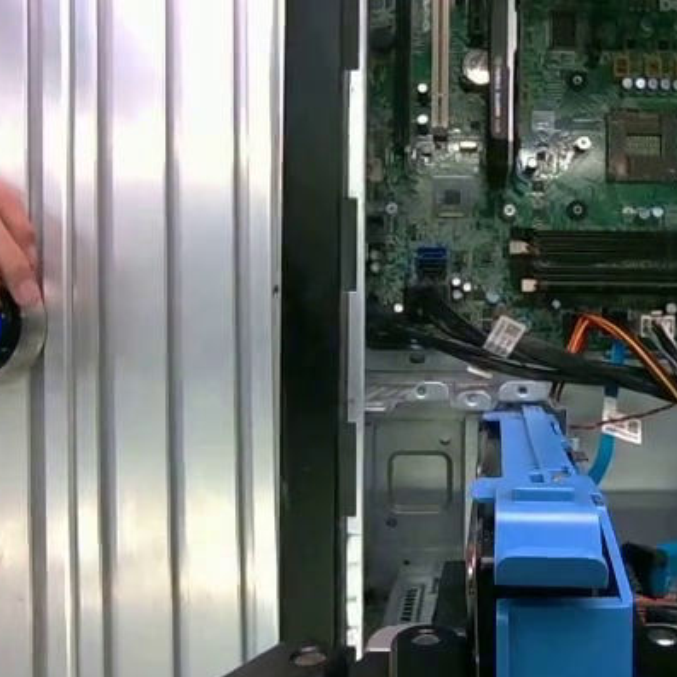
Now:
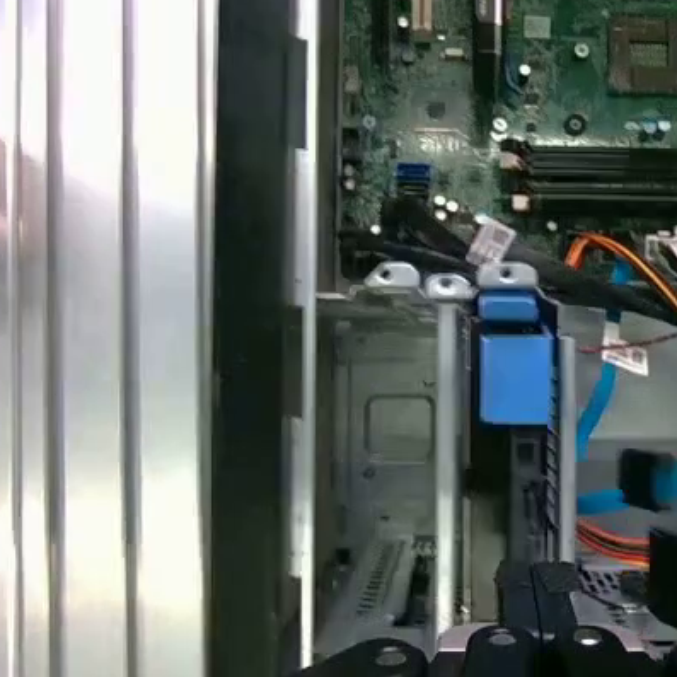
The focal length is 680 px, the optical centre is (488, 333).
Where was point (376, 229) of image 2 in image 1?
[398, 307]
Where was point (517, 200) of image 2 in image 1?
[525, 283]
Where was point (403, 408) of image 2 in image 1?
[422, 463]
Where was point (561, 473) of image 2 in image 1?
hidden
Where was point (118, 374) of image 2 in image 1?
[164, 433]
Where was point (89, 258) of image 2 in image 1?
[137, 328]
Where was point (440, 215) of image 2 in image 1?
[457, 295]
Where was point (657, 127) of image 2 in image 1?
[651, 212]
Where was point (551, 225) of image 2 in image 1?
[556, 304]
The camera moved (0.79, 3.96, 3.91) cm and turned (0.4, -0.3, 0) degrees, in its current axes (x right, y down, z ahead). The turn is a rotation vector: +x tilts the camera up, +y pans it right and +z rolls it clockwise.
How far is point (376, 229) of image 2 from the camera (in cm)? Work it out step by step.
In image 1: (398, 307)
Lens distortion: small
Corrected for the turn = (398, 307) rotated by (-0.4, 0.3, 0) degrees = (402, 312)
Disparity in y = 312 - 229 = 83 px
Pixels from centre = 312 - 333 = -21 px
Depth = (focal length * move down - pixels from centre * move ahead) / disparity = (680 * 3.96 - (-21) * 3.91) / 83 = (2692.8 - (-82.11)) / 83 = 2774.91 / 83 = 33.4 cm
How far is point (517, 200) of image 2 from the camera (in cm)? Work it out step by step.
In image 1: (525, 283)
Lens distortion: small
Corrected for the turn = (525, 283) rotated by (-0.4, 0.3, 0) degrees = (529, 288)
Disparity in y = 288 - 200 = 88 px
Pixels from centre = 288 - 333 = -45 px
Depth = (focal length * move down - pixels from centre * move ahead) / disparity = (680 * 3.96 - (-45) * 3.91) / 88 = (2692.8 - (-175.95)) / 88 = 2868.75 / 88 = 32.6 cm
